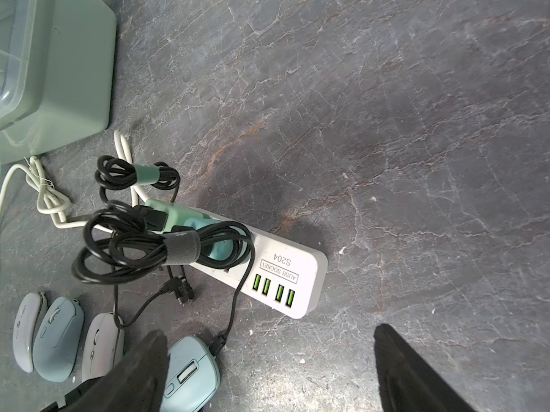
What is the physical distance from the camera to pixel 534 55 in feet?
0.595

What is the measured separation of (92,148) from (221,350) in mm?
357

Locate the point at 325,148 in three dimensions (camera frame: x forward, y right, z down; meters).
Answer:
(0.236, 0.046, -0.049)

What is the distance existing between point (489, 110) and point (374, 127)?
7.7cm

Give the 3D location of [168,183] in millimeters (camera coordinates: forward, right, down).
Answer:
(225, -96, -19)

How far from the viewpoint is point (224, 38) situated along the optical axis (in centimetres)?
30.6

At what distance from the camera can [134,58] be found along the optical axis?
37.9 centimetres

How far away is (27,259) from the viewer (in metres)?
0.449

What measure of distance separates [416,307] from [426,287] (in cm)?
1.6

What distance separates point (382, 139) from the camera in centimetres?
21.6

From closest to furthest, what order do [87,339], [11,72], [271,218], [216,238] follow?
[216,238] < [271,218] < [11,72] < [87,339]

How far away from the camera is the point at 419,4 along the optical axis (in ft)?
0.713

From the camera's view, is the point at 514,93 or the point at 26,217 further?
the point at 26,217

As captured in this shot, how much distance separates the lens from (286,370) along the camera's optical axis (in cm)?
22.7

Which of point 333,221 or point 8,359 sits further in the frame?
point 8,359

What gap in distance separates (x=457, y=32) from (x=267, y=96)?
166 millimetres

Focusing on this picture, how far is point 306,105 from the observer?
9.83 inches

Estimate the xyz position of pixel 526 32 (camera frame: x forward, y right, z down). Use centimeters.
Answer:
(18.5, 17.7, -11.4)

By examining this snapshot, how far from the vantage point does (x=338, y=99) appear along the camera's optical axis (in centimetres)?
23.7

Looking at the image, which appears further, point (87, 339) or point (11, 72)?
point (87, 339)

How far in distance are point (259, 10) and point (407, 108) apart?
7.84 inches

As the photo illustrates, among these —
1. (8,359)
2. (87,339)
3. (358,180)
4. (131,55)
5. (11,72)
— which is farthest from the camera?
(8,359)

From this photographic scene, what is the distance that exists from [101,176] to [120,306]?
23.7cm
